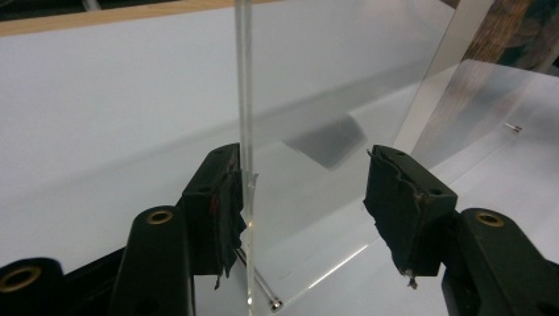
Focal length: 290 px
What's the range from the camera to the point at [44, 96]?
9.5 in
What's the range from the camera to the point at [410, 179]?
3.2 in
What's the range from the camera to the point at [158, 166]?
8.5 in
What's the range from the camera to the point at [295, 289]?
7.0 in
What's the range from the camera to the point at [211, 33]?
13.4 in
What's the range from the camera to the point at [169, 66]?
11.4 in
